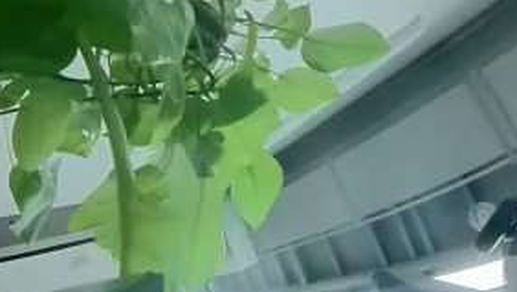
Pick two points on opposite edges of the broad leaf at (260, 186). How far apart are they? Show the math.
True span ≈ 10.9 cm
Endpoints: (239, 208), (279, 168)
Apparent span = sqrt((279 - 239)^2 + (208 - 168)^2) = 57 px
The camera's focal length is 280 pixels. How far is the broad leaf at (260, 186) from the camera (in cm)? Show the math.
Depth = focal length * true span / apparent span = 280 * 10.9 / 57 = 53.5 cm
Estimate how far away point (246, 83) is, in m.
0.319
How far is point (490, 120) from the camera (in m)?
1.499
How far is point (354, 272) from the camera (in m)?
2.746
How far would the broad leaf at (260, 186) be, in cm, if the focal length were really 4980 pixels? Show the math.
Depth = focal length * true span / apparent span = 4980 * 10.9 / 57 = 952.3 cm
